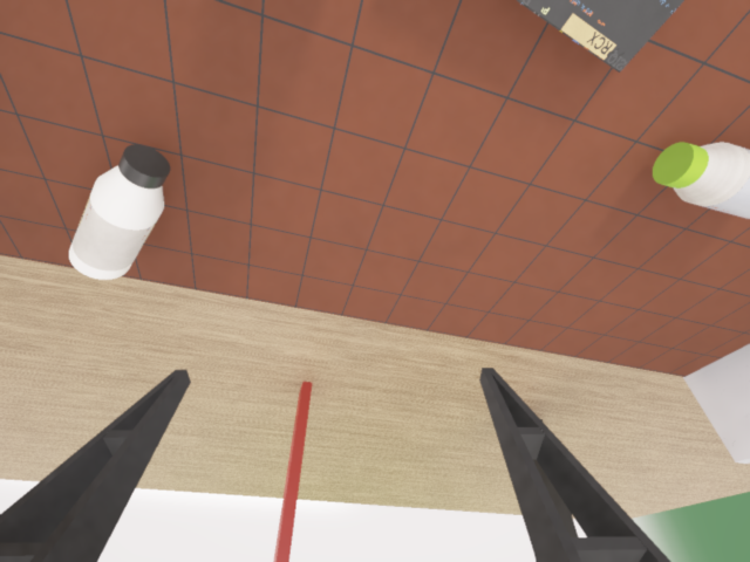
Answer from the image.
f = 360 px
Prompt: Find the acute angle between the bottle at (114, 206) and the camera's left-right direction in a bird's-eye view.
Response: 48°

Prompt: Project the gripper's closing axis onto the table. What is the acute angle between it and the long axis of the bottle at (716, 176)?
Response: 15°

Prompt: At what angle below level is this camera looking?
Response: 42°

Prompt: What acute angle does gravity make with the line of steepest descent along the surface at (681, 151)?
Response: 0°

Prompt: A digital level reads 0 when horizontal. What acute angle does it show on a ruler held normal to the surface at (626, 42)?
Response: 90°

